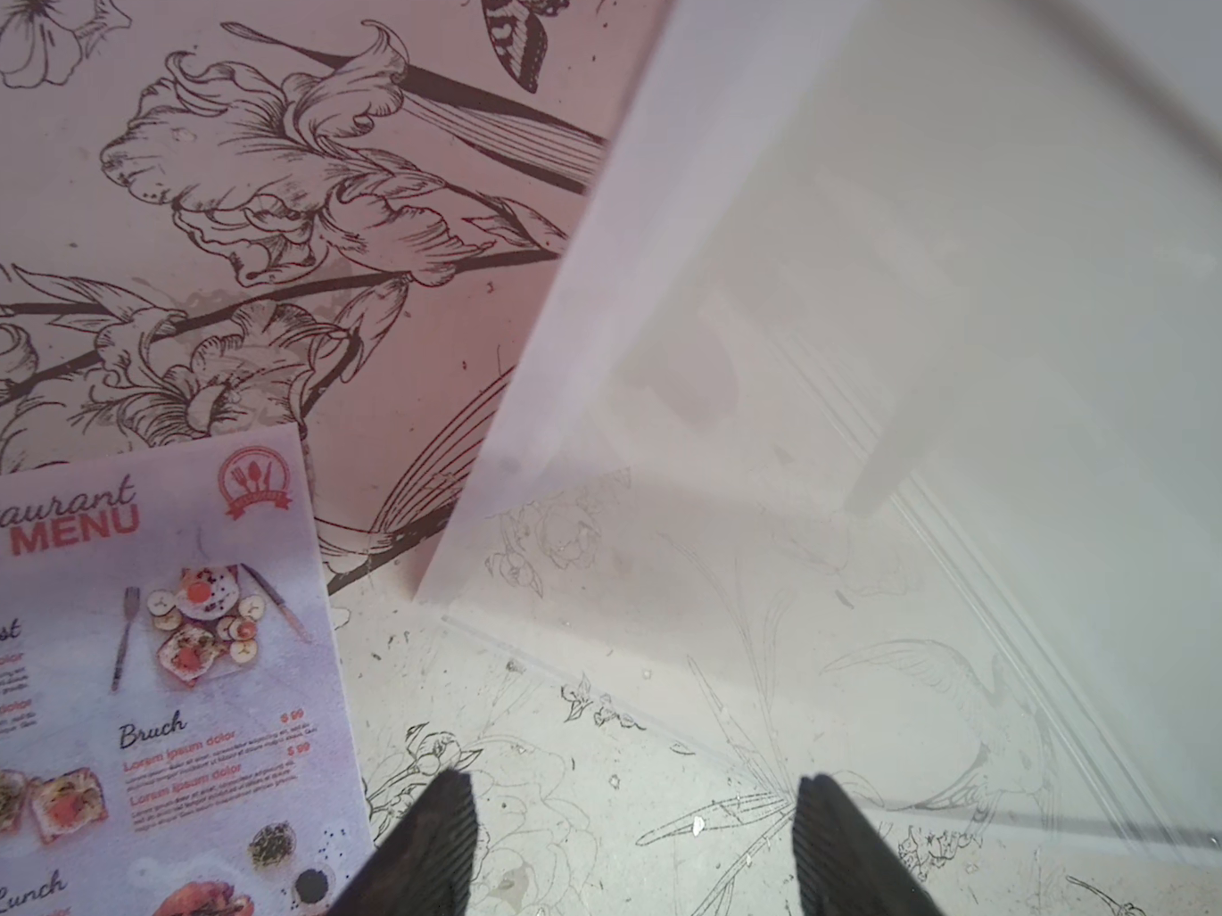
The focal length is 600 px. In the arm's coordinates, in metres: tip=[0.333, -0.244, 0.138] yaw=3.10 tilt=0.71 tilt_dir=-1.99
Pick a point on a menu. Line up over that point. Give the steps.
Menu: pixel (88, 800)
Spot straight below the gripper: (531, 686)
Gap right in the image ~ -0.126 m
Gap up in the image ~ -0.025 m
Image right, in the arm's axes = (cos(yaw), sin(yaw)) = (cos(3.10), sin(3.10)) = (-0.999, 0.042)
Image up, in the arm's axes = (-sin(yaw), cos(yaw)) = (-0.042, -0.999)
Move = gap right * image right + gap up * image up = -0.126 * (-0.999, 0.042) + (-0.025) * (-0.042, -0.999) = (0.127, 0.020) m
Target = tip + move = (0.333, -0.244) + (0.127, 0.020) = (0.460, -0.224) m
Distance to move = sqrt(0.127**2 + 0.020**2) = 0.129 m
Lined up before moving (within 0.02 m)? 0.129 >= 0.02, so no
